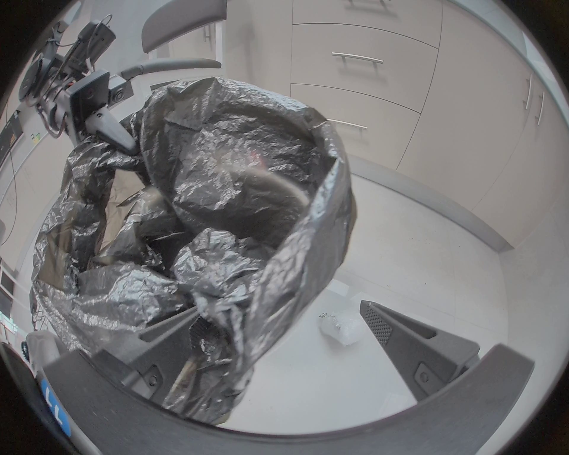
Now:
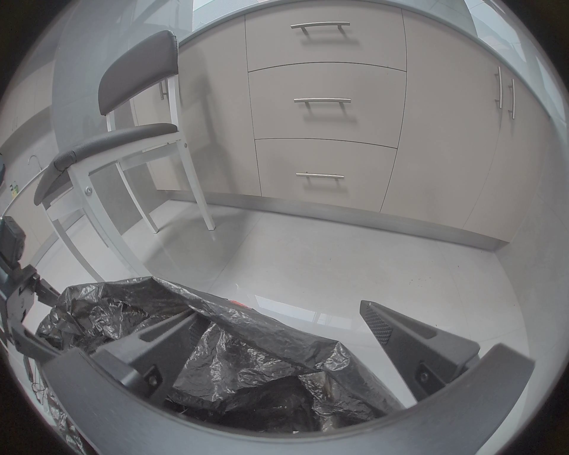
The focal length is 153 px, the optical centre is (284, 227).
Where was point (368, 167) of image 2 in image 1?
[391, 125]
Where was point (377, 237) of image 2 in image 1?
[389, 196]
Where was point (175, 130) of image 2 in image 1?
[219, 66]
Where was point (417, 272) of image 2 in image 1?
[418, 234]
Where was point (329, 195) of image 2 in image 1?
[351, 144]
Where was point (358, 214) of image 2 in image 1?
[376, 170]
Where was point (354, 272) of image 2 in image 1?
[360, 215]
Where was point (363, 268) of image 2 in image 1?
[369, 215]
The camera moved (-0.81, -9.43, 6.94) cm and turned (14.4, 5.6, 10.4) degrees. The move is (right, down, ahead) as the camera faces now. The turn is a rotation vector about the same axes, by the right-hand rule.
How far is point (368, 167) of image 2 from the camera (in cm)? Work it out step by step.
In image 1: (391, 125)
Lens distortion: too large to triangulate
Depth by eye ~ 41.4 cm
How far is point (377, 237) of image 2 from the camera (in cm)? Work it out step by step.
In image 1: (389, 196)
Lens distortion: too large to triangulate
Depth by eye ~ 54.9 cm
